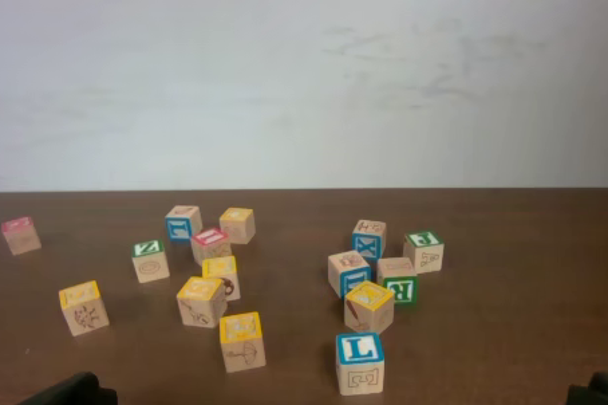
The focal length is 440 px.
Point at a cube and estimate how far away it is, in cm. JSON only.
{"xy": [83, 307], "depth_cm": 37.3}
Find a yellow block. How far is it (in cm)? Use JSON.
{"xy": [237, 326], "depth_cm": 33.3}
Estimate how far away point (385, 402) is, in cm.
30.4
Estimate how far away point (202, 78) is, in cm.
57.2
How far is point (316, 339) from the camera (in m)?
0.363
